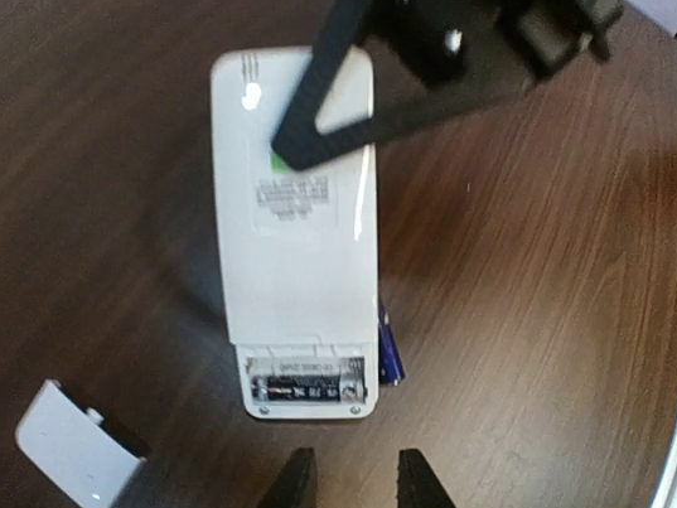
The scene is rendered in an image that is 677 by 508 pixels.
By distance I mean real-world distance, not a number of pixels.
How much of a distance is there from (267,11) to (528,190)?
0.212 m

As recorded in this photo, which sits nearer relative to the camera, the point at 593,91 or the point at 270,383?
the point at 270,383

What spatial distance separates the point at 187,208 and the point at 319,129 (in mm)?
101

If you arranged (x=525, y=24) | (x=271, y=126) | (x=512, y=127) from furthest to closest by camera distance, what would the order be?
(x=512, y=127) > (x=271, y=126) > (x=525, y=24)

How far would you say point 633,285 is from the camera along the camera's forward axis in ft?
0.721

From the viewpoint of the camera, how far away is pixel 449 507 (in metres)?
0.066

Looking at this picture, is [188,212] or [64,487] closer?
[64,487]

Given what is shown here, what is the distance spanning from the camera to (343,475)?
6.49 inches

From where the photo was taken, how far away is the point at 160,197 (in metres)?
0.201

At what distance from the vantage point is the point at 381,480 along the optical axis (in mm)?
166

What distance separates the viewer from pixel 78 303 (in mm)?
175

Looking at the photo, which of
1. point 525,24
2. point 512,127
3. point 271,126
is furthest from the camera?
point 512,127

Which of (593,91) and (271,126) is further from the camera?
(593,91)

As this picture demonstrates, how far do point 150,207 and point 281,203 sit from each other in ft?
0.318

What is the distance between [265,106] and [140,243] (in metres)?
0.103

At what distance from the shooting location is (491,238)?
0.711 feet

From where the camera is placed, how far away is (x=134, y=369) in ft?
0.554

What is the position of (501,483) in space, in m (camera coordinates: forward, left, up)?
(0.170, -0.076, -0.108)

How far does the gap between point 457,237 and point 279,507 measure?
17.2 centimetres

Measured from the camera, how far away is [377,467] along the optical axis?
0.550ft

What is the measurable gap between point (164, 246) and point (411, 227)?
0.402 feet

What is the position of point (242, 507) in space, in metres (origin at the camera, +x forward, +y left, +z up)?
(0.154, 0.041, -0.106)

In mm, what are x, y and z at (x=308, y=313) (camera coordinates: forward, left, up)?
(146, 10, -20)
